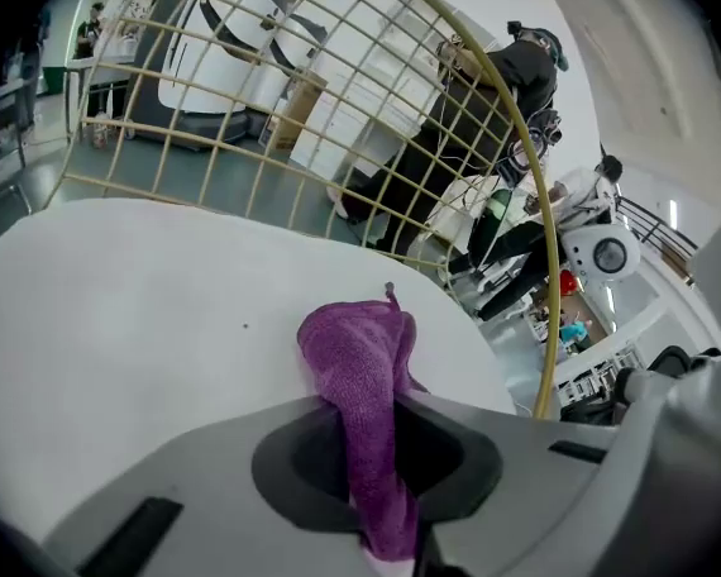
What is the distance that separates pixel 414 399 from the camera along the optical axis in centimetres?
8.1

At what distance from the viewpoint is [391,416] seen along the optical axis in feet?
0.265

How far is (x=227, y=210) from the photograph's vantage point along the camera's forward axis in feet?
2.442

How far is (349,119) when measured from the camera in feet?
3.718

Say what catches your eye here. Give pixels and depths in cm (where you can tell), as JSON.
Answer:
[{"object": "cloth", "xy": [357, 378], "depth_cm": 8.2}, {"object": "seat", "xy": [127, 322]}]

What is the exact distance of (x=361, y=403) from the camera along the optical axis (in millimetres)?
78

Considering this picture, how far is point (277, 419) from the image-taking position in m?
0.071

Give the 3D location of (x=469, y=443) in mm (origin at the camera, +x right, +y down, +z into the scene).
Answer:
(45, 65, 60)

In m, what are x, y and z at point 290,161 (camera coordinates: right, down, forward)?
(-0.572, -1.026, 1.346)

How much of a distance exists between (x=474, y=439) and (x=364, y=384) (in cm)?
5.5

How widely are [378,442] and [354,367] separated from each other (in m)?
0.039

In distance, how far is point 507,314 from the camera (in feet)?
6.882

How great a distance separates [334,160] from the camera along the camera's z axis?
1.352 metres
